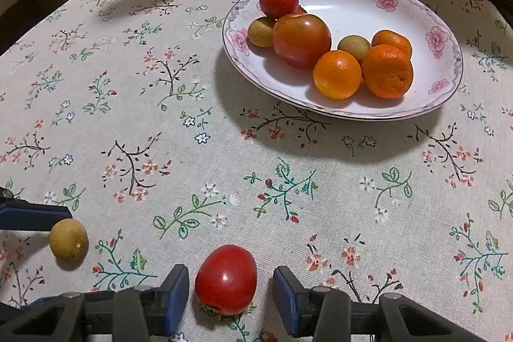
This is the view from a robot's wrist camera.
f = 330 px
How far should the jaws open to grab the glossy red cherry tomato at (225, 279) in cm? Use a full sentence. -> The glossy red cherry tomato at (225, 279) has a width of 2.6cm.
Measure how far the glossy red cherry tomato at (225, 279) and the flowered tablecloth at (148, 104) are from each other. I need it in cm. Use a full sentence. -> A straight line from the glossy red cherry tomato at (225, 279) to the flowered tablecloth at (148, 104) would be 16.3cm long.
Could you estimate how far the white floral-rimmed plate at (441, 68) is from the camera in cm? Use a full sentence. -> From the lens, the white floral-rimmed plate at (441, 68) is about 19.0cm away.
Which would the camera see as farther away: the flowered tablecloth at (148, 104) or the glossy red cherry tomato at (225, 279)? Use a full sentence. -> Of the flowered tablecloth at (148, 104) and the glossy red cherry tomato at (225, 279), the camera is farther from the flowered tablecloth.
